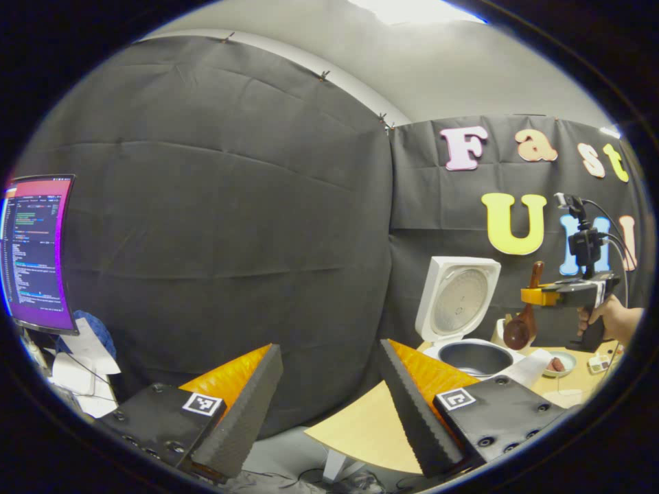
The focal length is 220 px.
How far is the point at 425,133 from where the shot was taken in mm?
1198

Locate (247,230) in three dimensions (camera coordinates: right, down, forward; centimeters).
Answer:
(-25.8, -5.8, 65.5)

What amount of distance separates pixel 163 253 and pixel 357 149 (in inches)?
41.53

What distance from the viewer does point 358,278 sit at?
1067 mm

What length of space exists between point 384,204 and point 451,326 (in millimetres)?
891

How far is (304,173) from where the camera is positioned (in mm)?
823

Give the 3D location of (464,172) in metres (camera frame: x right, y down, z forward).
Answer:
(0.764, -0.477, 1.007)

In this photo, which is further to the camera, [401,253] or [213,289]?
[401,253]

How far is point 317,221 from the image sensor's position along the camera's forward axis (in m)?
0.878

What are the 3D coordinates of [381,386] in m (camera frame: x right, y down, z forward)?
(0.151, 0.449, 0.494)

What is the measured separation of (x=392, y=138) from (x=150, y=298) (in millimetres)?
1700

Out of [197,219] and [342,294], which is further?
[342,294]

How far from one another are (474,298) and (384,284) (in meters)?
0.712

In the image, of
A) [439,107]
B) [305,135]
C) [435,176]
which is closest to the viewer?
[305,135]

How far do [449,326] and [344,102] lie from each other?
1344 mm

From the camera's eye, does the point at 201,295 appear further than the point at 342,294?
No

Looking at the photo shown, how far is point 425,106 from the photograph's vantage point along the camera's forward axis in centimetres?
226.4

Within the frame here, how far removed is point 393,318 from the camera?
116.2cm

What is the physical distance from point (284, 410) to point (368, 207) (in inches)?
49.15

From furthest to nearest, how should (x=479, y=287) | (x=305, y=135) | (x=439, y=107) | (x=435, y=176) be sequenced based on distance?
(x=439, y=107) → (x=435, y=176) → (x=305, y=135) → (x=479, y=287)

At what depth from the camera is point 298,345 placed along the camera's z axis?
806 millimetres

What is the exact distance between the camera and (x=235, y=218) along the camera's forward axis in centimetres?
62.2

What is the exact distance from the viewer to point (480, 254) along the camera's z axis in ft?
2.970
